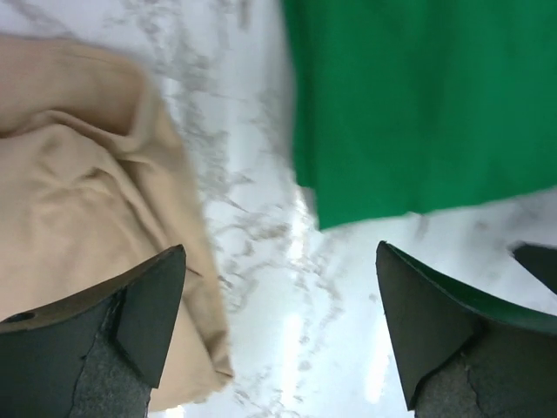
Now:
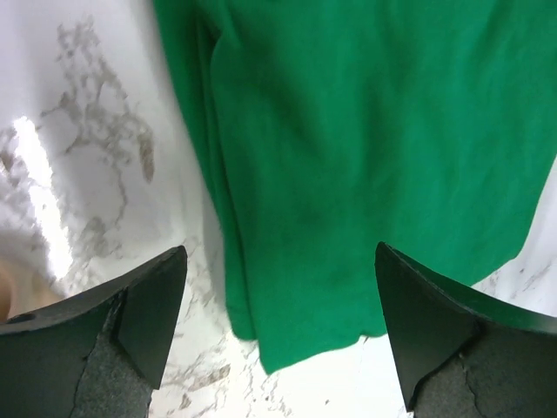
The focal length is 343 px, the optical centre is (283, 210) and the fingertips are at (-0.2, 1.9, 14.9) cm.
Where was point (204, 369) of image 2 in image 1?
[266, 221]
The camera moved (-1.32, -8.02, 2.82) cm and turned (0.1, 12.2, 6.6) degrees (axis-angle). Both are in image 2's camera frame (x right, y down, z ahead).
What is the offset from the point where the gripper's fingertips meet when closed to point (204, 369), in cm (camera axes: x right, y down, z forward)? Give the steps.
Match in image 1: (266, 221)
Lens distortion: small
Corrected for the turn = (266, 221) rotated by (-0.1, -12.2, -6.6) degrees = (193, 228)
Shift in y = 228 - 369 = -141 px
Pixels from centre = 228 - 210 = 18 px
Depth = (focal length · move down - pixels from centre · move ahead) / shift = (343 · (-8.02) - 18 · 2.82) / (-141) = (-2750.86 - 50.76) / (-141) = -2801.62 / (-141) = 19.9 cm
Right of the camera = (x - centre x) · depth / focal length = (204 - 283) · 19.9 / 343 = -4.6 cm
Down from the camera = (y - centre y) · depth / focal length = (369 - 210) · 19.9 / 343 = 9.2 cm
From the fingertips = (right, down, depth) - fingertips = (-4.6, 9.2, 19.9) - (-0.2, 1.9, 14.9) = (-4.4, 7.3, 5.0) cm
Would the fingertips close on that exact spot? no
